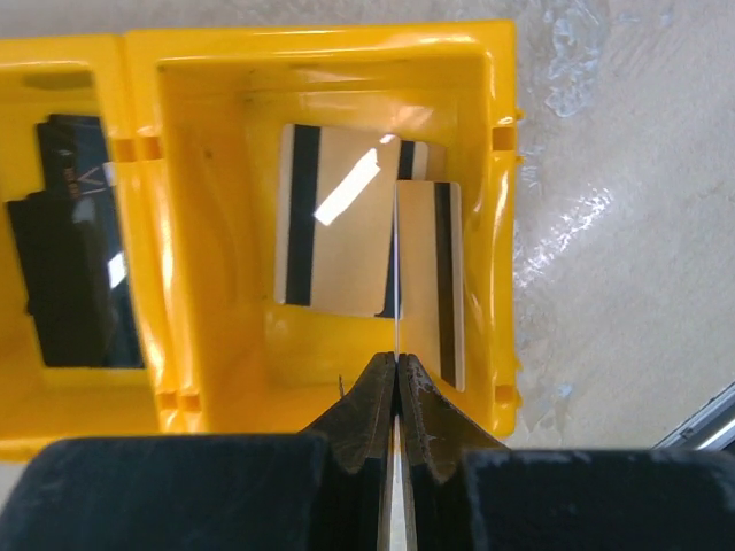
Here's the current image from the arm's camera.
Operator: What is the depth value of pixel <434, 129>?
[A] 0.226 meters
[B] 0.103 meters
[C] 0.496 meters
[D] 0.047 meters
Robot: [A]
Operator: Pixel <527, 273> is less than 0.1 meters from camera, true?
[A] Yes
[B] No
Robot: [B]
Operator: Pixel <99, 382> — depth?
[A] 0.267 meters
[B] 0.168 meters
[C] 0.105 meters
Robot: [A]
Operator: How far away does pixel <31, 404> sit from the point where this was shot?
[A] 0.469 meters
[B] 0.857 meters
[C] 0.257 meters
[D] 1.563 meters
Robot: [C]
